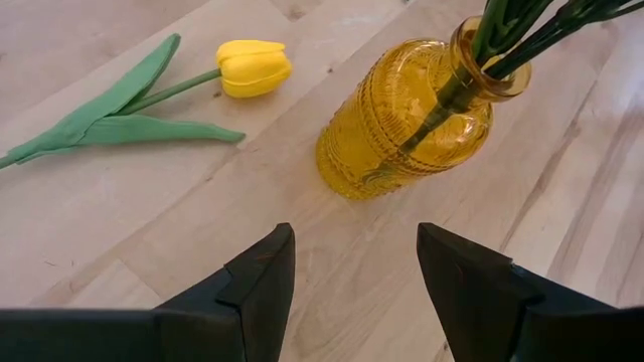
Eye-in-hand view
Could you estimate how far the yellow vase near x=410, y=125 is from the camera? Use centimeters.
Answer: 14.0
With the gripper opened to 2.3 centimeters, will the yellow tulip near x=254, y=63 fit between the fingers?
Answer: Nope.
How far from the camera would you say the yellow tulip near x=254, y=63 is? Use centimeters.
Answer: 19.3
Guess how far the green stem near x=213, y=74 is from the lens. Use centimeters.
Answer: 19.6
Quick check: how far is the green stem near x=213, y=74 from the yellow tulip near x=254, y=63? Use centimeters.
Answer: 2.6
